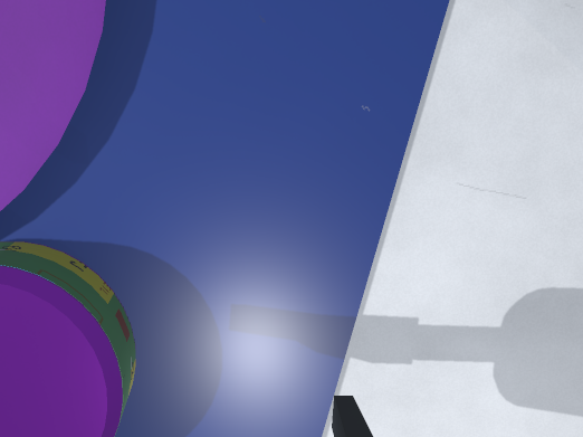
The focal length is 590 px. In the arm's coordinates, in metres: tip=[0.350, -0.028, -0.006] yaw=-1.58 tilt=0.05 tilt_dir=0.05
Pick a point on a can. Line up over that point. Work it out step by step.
Can: pixel (8, 354)
Spot straight below the gripper: (175, 303)
Offset right in the picture: about -0.048 m
Offset up in the picture: about -0.004 m
Picture right, in the arm's axes = (cos(yaw), sin(yaw)) = (cos(-1.58), sin(-1.58)) = (-0.009, -1.000)
Picture up, in the arm's axes = (-sin(yaw), cos(yaw)) = (1.000, -0.009)
Move = offset right * picture right + offset up * picture up = -0.048 * (-0.009, -1.000) + (-0.004) * (1.000, -0.009) = (-0.004, 0.048) m
Goal = tip + move = (0.350, -0.028) + (-0.004, 0.048) = (0.346, 0.020) m
Length of the move = sqrt((-0.004)^2 + 0.048^2) = 0.048 m
Already lined up (within 0.02 m)? 0.048 >= 0.02, so no
